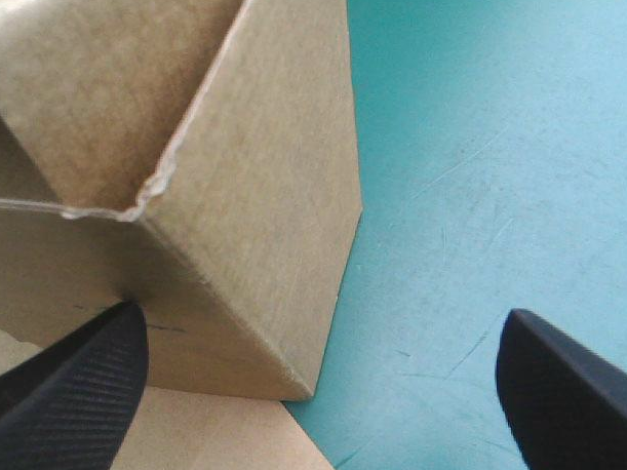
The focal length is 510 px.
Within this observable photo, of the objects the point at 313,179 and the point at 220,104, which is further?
the point at 313,179

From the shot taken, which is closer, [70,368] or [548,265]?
[70,368]

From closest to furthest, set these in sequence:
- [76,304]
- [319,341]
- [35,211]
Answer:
[35,211] < [76,304] < [319,341]

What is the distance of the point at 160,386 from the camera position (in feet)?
0.801

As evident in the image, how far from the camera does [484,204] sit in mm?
272

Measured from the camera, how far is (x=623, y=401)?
82 millimetres

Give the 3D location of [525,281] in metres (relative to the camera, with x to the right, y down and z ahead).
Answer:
(0.105, 0.023, 0.253)

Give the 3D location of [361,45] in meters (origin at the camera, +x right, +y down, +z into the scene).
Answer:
(0.032, -0.125, 0.330)

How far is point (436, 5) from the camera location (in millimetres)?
337

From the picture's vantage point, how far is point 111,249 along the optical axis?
98 millimetres

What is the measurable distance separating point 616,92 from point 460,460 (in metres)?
0.224

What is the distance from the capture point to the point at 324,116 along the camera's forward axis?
0.551ft

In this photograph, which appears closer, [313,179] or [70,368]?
[70,368]

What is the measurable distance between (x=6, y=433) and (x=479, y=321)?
21.4 cm

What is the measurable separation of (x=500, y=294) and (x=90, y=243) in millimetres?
206

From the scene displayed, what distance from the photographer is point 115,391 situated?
108 mm

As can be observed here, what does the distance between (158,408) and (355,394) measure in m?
0.093

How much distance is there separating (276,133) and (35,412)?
0.080 meters

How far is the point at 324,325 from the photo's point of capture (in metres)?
0.233

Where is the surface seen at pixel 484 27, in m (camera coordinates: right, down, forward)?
(0.112, -0.135, 0.325)

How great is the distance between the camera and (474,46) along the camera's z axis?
31.9 cm

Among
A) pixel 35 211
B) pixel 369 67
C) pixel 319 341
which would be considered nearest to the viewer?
pixel 35 211

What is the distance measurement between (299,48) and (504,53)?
0.228 meters
